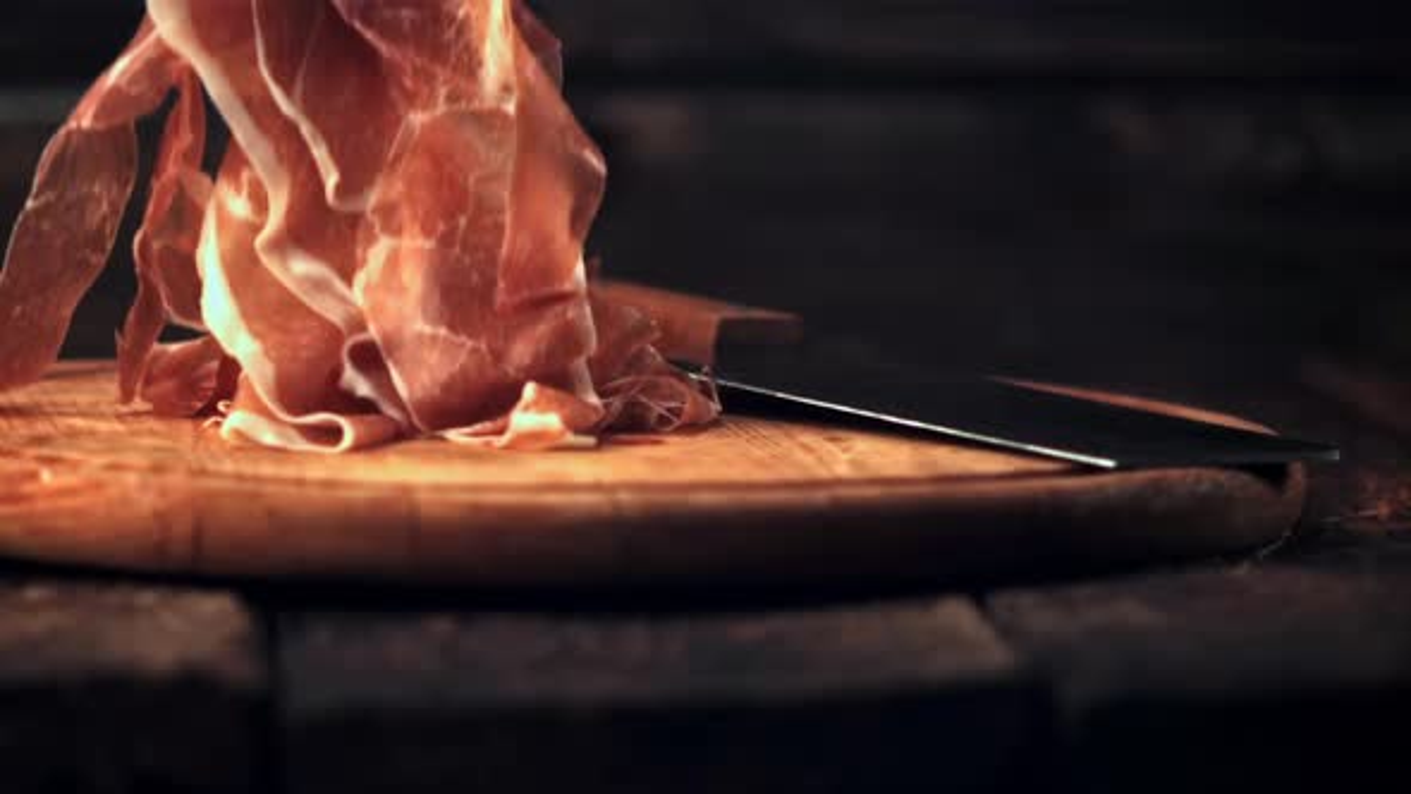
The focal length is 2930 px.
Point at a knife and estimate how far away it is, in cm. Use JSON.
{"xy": [924, 395], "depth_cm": 74.3}
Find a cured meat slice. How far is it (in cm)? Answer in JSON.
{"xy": [168, 237], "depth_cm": 74.1}
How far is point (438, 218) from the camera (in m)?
0.70
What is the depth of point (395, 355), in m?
0.69
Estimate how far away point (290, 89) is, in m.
0.69
